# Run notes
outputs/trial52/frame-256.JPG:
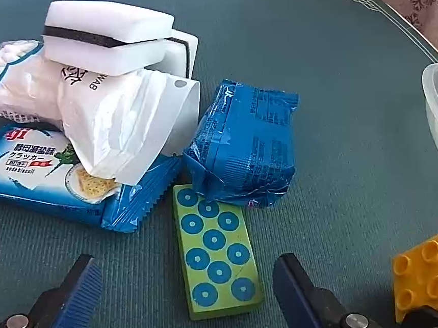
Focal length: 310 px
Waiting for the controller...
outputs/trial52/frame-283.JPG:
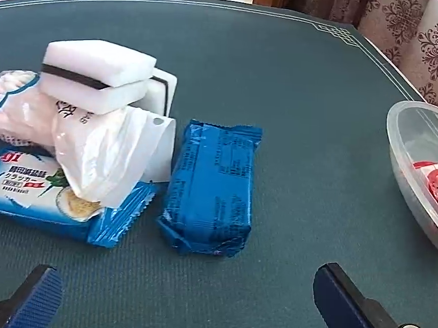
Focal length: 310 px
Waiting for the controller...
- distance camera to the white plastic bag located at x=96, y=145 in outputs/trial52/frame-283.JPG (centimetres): 15.6
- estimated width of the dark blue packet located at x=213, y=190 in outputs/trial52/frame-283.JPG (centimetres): 4.7
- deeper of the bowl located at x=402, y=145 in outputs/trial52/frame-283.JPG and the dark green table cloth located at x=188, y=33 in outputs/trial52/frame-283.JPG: dark green table cloth
